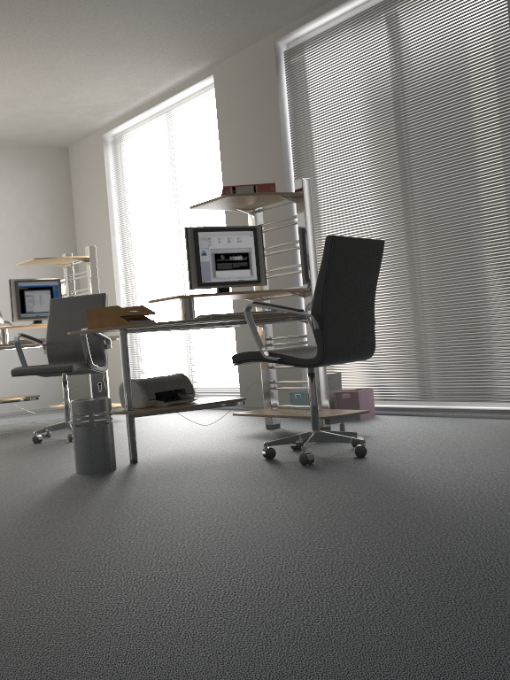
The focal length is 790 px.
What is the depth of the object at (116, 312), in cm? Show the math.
Endpoints: (86, 312), (154, 312)
Physical span ≈ 37.7 cm
Span in the image = 154 − 86 = 68 px
Depth = focal length × physical span ÷ span in the image = 790 × 37.7 ÷ 68 = 438.0 cm
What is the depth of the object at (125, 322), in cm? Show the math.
Endpoints: (87, 329), (154, 321)
Physical span ≈ 37.1 cm
Span in the image = √((154 − 87)² + (329 − 321)²) = 67 px
Depth = focal length × physical span ÷ span in the image = 790 × 37.1 ÷ 67 = 437.4 cm
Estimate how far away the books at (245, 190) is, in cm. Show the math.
Endpoints: (222, 190), (275, 187)
Physical span ≈ 33.4 cm
Span in the image = √((275 − 222)² + (190 − 187)²) = 53 px
Depth = focal length × physical span ÷ span in the image = 790 × 33.4 ÷ 53 = 497.8 cm
